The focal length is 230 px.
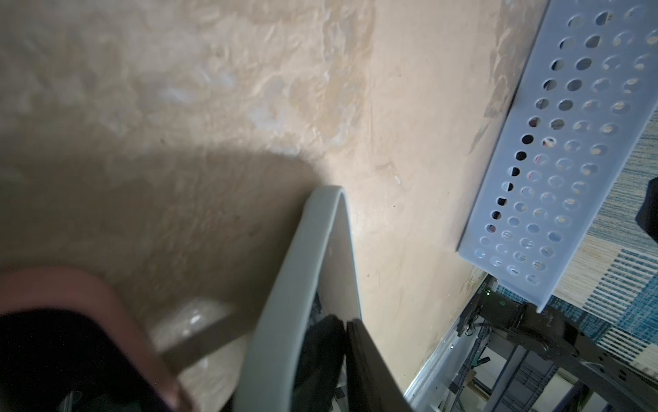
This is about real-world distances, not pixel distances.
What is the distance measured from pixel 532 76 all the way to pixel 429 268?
186mm

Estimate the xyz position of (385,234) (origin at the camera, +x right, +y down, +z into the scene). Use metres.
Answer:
(0.040, 0.019, 0.139)

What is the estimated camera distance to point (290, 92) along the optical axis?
7.1 centimetres

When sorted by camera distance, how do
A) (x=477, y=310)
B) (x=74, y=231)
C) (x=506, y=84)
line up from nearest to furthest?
(x=74, y=231) < (x=506, y=84) < (x=477, y=310)

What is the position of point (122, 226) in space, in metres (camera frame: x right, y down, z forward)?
(-0.046, 0.006, 0.053)

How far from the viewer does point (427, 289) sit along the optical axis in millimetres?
244

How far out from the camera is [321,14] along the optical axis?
0.070m

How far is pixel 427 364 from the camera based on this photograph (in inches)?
15.75

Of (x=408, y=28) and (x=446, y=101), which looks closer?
(x=408, y=28)

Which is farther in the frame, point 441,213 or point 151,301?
point 441,213

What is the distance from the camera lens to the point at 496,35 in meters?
0.152

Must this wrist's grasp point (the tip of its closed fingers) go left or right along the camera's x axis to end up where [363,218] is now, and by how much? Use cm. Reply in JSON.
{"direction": "right", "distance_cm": 2.3}

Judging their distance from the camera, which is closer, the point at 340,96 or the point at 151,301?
the point at 151,301

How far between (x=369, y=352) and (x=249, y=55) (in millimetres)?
90

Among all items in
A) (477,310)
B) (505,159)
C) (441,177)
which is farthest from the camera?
(477,310)

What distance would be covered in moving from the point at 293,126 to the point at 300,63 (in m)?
0.018

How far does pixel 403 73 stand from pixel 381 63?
0.017 meters

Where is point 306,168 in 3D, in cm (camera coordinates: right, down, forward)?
(-0.5, -1.1, 8.3)

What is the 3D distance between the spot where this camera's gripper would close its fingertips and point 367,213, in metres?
0.056

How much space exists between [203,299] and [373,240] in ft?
0.299

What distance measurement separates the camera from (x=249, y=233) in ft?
0.247

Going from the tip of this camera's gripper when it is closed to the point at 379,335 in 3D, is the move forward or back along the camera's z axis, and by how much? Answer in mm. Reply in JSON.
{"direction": "forward", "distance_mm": 98}

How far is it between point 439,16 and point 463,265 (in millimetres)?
314

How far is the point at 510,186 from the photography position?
9.12 inches

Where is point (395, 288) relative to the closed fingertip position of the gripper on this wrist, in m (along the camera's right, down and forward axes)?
(0.060, 0.015, 0.085)

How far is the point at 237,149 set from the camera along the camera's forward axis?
6.5 cm

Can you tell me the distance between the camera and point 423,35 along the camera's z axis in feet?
0.340
